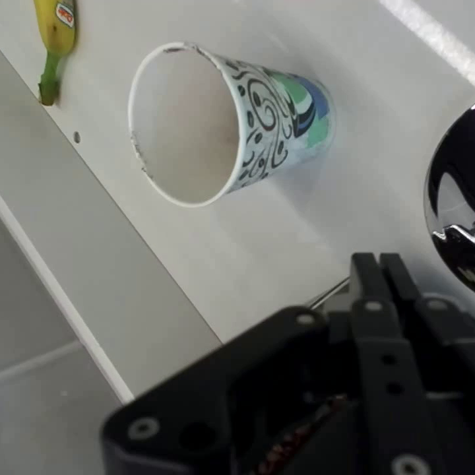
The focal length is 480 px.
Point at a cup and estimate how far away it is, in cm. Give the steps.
Position in the image: (253, 114)
Opposite edges: (197, 45), (257, 182)
Span in pixels = √((257 - 197)² + (182 - 45)²) = 150 px
Real span ≈ 7.8 cm
Depth = focal length · real span / span in pixels = 480 · 7.8 / 150 = 25.0 cm
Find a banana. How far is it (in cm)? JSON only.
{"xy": [62, 33], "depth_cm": 47.0}
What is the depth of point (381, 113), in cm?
31.8
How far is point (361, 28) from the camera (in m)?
0.313
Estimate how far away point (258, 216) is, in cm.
40.1
